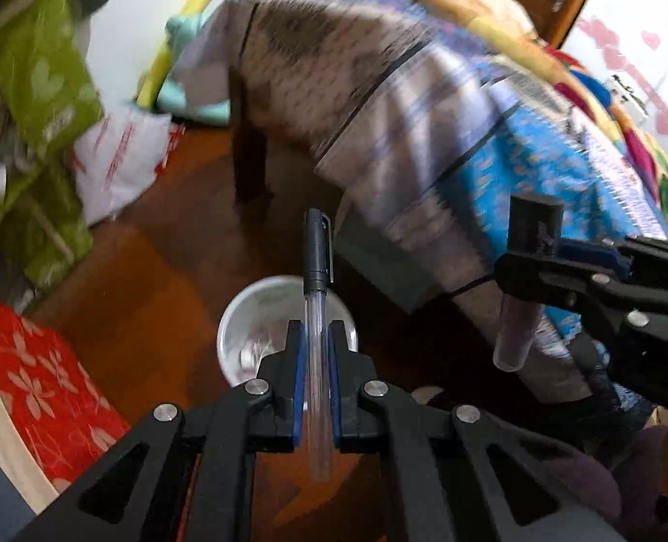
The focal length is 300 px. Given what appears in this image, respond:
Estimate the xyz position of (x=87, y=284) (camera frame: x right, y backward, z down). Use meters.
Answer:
(-0.550, -0.497, 0.038)

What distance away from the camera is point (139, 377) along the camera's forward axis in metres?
0.457

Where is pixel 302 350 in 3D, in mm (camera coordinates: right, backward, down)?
(-11, -100, 28)

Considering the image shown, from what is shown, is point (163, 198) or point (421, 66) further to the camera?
point (163, 198)

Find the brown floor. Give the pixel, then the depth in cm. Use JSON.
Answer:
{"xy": [148, 282], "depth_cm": 53.9}

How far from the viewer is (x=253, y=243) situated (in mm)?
633

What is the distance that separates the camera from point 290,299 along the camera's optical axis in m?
0.446

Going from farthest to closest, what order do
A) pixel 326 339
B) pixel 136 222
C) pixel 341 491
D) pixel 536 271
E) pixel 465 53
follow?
pixel 136 222
pixel 341 491
pixel 465 53
pixel 326 339
pixel 536 271

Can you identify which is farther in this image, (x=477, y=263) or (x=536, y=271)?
(x=477, y=263)

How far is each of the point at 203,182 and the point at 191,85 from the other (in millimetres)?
338

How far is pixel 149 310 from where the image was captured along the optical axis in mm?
517

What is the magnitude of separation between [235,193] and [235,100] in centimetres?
26.7

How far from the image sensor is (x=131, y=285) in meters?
0.527

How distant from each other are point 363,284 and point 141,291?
0.480 meters

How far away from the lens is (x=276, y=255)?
2.080ft

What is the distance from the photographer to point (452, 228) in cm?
28.8

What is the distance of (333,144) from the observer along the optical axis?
0.941ft

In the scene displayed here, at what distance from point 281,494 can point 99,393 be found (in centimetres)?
39.7
